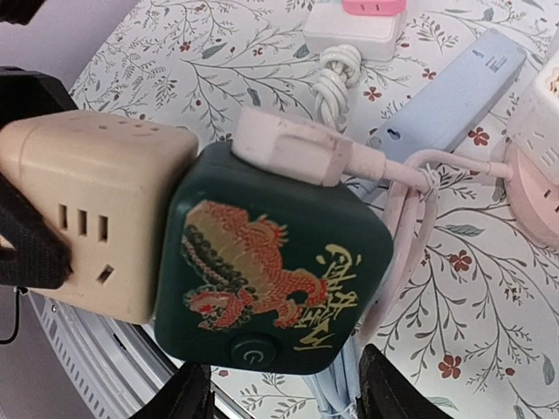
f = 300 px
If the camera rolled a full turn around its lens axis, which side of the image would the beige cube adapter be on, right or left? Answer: Left.
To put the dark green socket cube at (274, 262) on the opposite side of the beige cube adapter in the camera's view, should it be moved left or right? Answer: Left.
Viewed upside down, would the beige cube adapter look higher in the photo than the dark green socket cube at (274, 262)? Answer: No.
